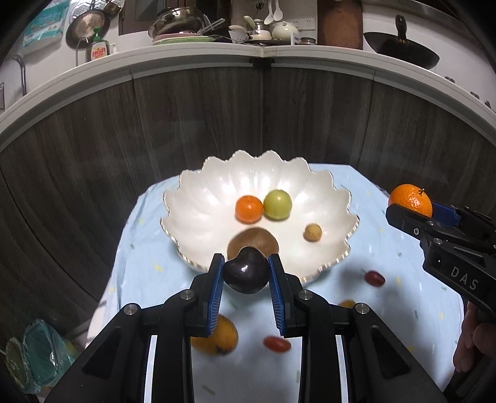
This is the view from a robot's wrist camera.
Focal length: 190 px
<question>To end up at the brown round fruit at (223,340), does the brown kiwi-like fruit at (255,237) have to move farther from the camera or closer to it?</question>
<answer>closer</answer>
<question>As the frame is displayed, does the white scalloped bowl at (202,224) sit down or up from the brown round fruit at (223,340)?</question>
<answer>up</answer>
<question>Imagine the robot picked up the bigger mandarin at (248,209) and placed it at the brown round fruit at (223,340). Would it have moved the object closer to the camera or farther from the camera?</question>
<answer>closer</answer>
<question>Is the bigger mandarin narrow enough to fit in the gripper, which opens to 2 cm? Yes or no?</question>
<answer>no</answer>
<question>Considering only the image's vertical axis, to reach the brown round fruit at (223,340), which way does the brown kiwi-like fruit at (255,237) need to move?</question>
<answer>down</answer>
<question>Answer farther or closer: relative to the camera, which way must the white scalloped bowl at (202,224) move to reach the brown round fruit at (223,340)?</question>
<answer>closer</answer>
